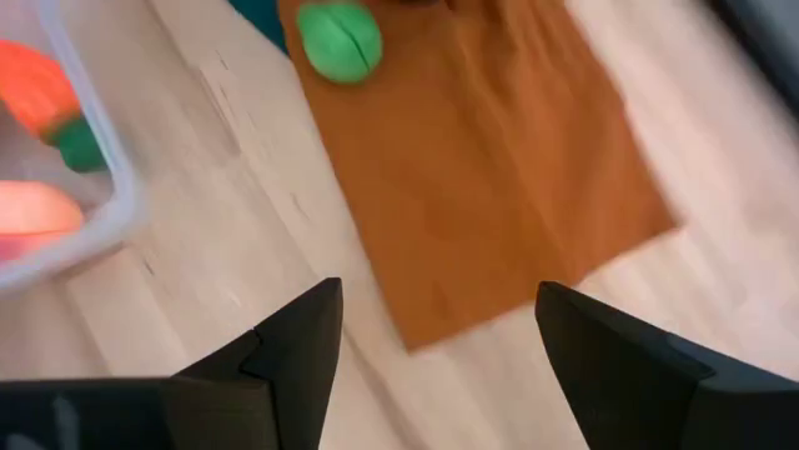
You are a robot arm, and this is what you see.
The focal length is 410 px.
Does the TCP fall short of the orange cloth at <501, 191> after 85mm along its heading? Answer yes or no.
Yes

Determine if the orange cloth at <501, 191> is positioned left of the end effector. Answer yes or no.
No

